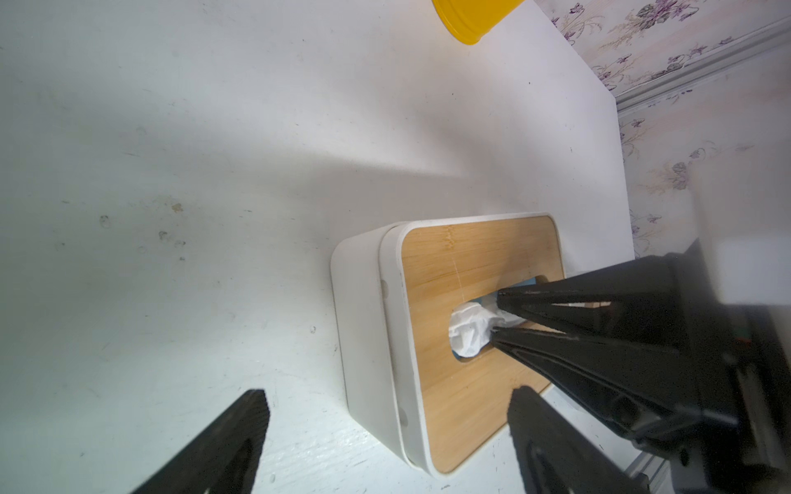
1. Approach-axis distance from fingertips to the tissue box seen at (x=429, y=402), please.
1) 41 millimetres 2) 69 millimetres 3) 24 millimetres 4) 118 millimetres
3
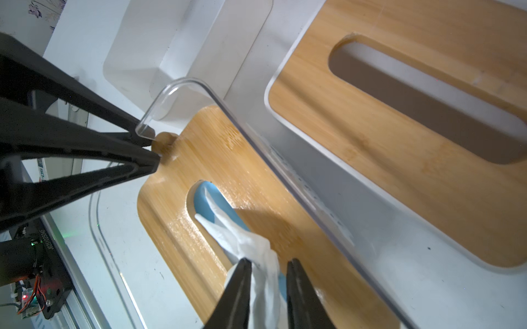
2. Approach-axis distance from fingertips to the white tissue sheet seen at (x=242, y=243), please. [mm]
11 millimetres
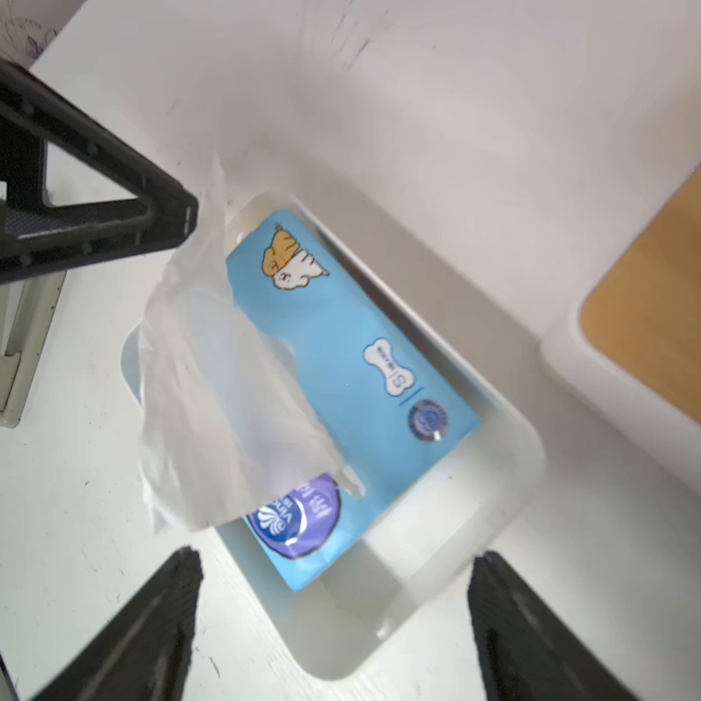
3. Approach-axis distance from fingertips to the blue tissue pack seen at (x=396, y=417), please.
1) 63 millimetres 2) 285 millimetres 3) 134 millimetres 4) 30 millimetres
1
